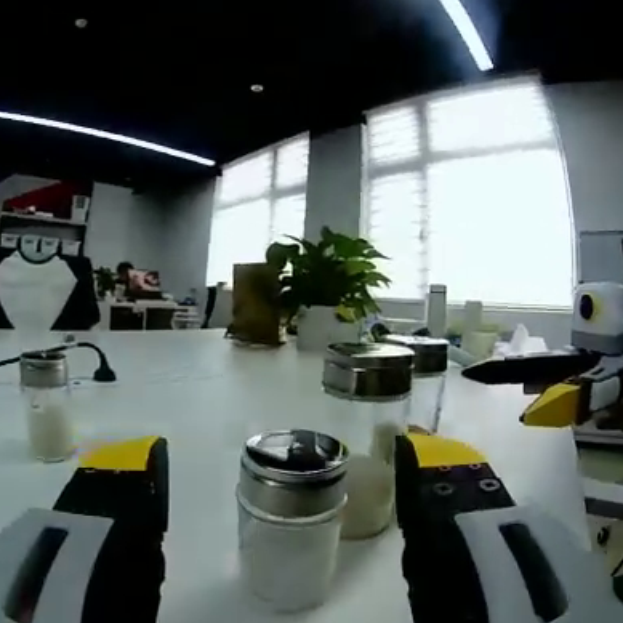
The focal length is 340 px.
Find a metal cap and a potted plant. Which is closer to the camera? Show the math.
Metal cap: at (361, 370), depth ≈ 17.4 cm
Potted plant: at (329, 277), depth ≈ 94.6 cm
Comparison: 17.4 < 94.6
Answer: metal cap
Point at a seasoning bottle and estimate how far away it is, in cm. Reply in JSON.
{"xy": [44, 367], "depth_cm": 21.2}
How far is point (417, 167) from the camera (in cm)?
243.0
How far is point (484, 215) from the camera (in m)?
2.045
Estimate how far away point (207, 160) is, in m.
3.973
